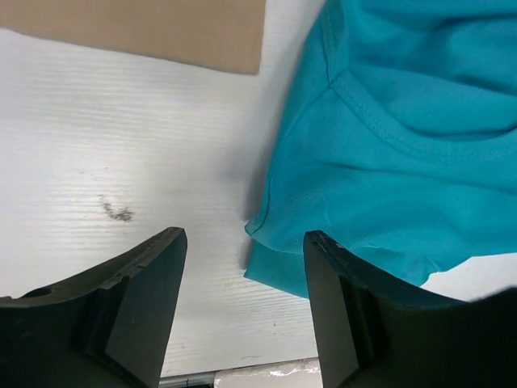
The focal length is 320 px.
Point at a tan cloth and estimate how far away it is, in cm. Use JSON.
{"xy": [216, 34], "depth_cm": 17.0}
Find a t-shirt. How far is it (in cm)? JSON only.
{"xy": [393, 159], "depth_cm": 18.6}
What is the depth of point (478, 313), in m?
0.04
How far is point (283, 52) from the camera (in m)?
0.18
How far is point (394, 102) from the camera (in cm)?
17.8
